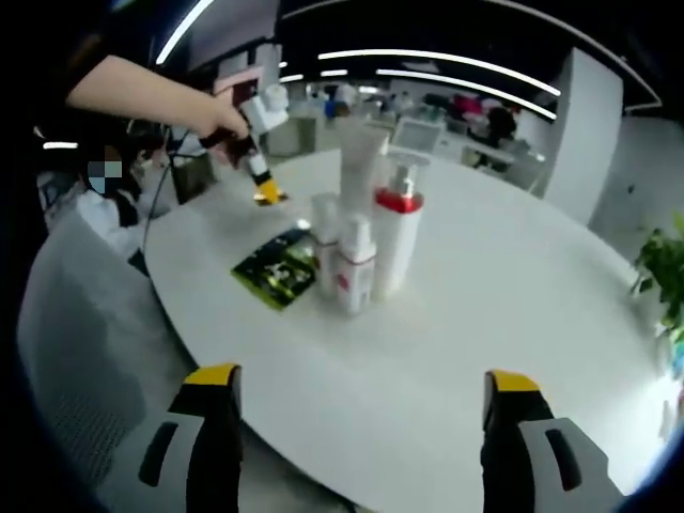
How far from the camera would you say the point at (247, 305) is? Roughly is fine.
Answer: The camera is 25 centimeters from the point at (247, 305).
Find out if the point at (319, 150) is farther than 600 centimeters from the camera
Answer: No.
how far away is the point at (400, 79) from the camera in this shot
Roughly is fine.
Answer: Around 316 centimeters.
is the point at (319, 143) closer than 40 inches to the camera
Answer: No.
